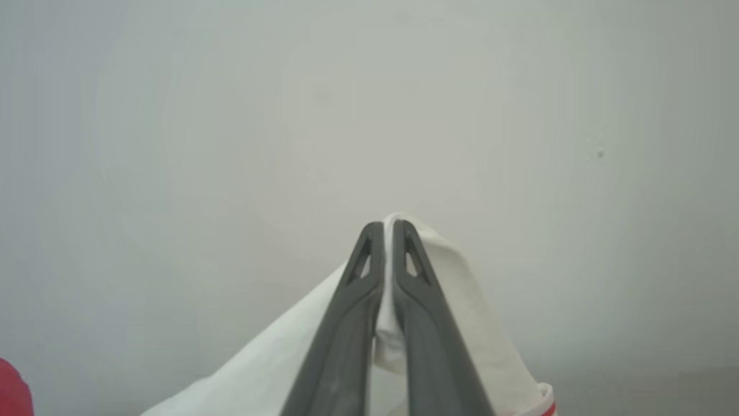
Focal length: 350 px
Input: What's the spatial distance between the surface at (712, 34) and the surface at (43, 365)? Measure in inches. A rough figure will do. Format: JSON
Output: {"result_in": 45}
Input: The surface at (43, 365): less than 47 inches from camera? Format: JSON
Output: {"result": true}
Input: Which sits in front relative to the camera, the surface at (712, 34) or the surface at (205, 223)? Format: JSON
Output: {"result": "surface at (712, 34)"}
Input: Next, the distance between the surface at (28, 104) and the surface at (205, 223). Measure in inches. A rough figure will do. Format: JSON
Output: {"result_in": 12}
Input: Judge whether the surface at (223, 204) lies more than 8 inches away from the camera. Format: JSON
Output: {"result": true}
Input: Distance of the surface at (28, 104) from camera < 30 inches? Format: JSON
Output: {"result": true}
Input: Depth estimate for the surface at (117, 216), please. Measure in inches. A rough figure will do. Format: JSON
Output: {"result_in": 22}
